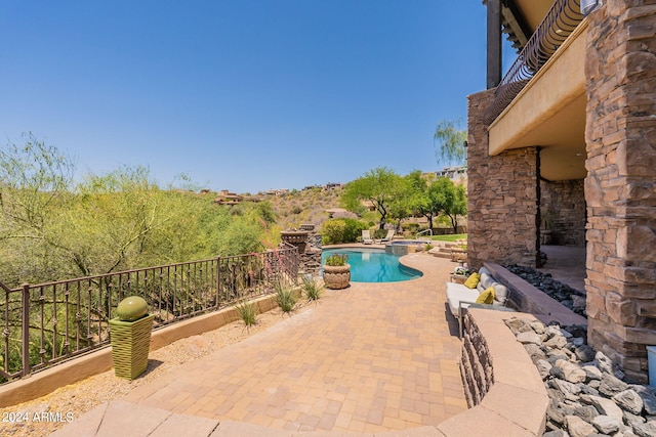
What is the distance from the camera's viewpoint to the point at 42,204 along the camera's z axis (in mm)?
4543

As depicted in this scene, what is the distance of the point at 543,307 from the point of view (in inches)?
139

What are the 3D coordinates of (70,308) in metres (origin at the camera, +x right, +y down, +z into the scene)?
(-4.10, 1.43, 4.19)

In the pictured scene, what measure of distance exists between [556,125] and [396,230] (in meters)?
21.1

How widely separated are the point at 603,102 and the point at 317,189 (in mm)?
47497

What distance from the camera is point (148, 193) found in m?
5.62

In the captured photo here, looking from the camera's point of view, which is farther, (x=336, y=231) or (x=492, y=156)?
(x=336, y=231)

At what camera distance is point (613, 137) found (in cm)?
223

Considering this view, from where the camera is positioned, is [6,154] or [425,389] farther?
[6,154]

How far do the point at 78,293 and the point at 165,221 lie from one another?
2.36m

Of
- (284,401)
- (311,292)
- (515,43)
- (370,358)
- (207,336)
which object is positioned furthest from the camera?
(515,43)

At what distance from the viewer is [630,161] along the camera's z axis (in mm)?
2078

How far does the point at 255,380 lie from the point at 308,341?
1.20m

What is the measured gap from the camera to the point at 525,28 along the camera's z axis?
800 cm

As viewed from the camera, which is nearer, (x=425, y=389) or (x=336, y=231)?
(x=425, y=389)

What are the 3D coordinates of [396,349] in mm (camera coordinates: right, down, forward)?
(1027, 1978, 3971)

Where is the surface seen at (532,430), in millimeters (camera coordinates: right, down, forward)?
(1102, 1143, 1419)

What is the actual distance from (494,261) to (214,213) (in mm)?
9175

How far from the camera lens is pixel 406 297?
670 centimetres

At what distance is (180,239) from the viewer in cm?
602

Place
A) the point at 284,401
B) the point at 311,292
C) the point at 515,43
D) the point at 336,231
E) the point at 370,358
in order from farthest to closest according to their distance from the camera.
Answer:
the point at 336,231 > the point at 515,43 > the point at 311,292 > the point at 370,358 > the point at 284,401

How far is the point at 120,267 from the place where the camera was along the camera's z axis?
4.86 m

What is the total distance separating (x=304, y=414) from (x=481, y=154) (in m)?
7.46
